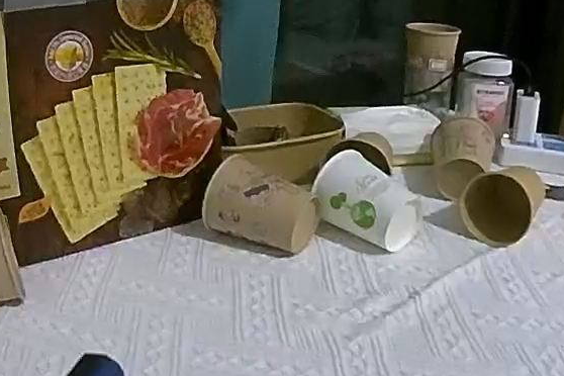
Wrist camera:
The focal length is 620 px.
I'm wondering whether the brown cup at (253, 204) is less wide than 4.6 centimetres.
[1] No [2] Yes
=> [1]
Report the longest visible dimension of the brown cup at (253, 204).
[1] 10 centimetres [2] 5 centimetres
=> [1]
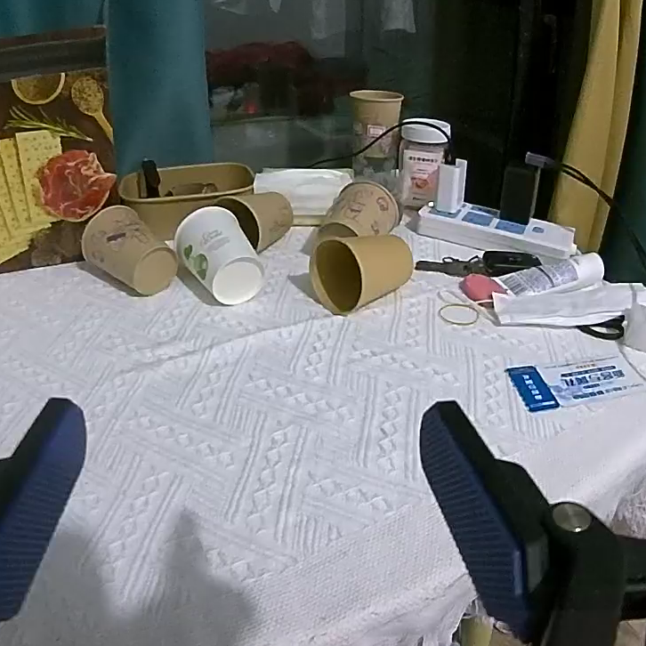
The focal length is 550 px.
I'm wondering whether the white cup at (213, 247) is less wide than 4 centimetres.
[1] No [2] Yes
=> [1]
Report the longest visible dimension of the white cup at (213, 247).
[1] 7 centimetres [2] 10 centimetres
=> [2]
